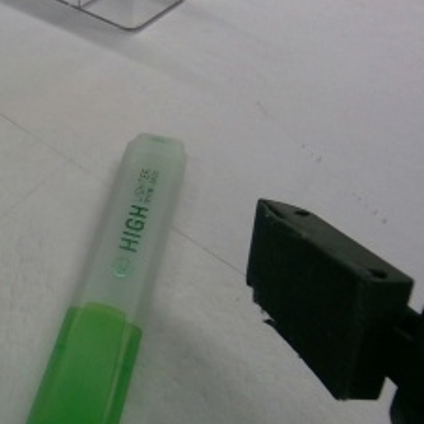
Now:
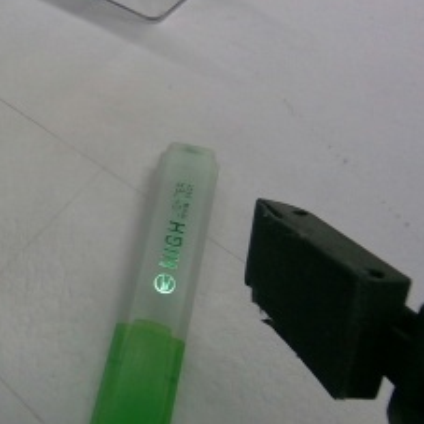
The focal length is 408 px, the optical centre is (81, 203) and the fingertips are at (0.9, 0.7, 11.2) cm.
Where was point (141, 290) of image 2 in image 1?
[96, 273]
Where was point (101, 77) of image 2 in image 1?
[75, 79]
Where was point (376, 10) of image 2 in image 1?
[352, 27]
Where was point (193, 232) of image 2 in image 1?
[156, 218]
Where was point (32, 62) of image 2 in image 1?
[9, 64]
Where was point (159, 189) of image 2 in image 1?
[123, 176]
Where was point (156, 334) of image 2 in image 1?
[109, 318]
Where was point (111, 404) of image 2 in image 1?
[51, 392]
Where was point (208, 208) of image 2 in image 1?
[174, 196]
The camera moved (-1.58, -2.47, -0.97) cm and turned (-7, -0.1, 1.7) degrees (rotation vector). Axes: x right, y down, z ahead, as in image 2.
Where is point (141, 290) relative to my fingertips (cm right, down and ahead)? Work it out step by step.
Match in image 1: (96, 273)
Lens distortion: small
With the camera's turn undone = (96, 273) rotated by (7, 0.1, -1.7) degrees = (98, 222)
Disparity in y = 222 - 290 = -68 px
Pixels from centre = 222 - 203 = 19 px
Depth = (focal length * move down - pixels from centre * move ahead) / disparity = (408 * (-2.47) - 19 * (-0.97)) / (-68) = (-1007.76 - (-18.43)) / (-68) = -989.33 / (-68) = 14.5 cm
Right of the camera = (x - centre x) * depth / focal length = (141 - 81) * 14.5 / 408 = 2.1 cm
Down from the camera = (y - centre y) * depth / focal length = (290 - 203) * 14.5 / 408 = 3.1 cm
Offset = (right, down, depth) - fingertips = (2.1, 3.1, 14.5) - (0.9, 0.7, 11.2) = (1.2, 2.4, 3.3) cm
Between the fingers? no
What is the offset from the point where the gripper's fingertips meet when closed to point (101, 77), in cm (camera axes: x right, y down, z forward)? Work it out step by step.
Match in image 1: (75, 79)
Lens distortion: small
With the camera's turn undone = (75, 79) rotated by (7, 0.1, -1.7) degrees = (71, 22)
Disparity in y = 22 - 77 = -55 px
Pixels from centre = 22 - 203 = -181 px
Depth = (focal length * move down - pixels from centre * move ahead) / disparity = (408 * (-2.47) - (-181) * (-0.97)) / (-55) = (-1007.76 - 175.57) / (-55) = -1183.33 / (-55) = 21.5 cm
Right of the camera = (x - centre x) * depth / focal length = (101 - 81) * 21.5 / 408 = 1.1 cm
Down from the camera = (y - centre y) * depth / focal length = (77 - 203) * 21.5 / 408 = -6.6 cm
Offset = (right, down, depth) - fingertips = (1.1, -6.6, 21.5) - (0.9, 0.7, 11.2) = (0.2, -7.3, 10.3) cm
Between the fingers? no
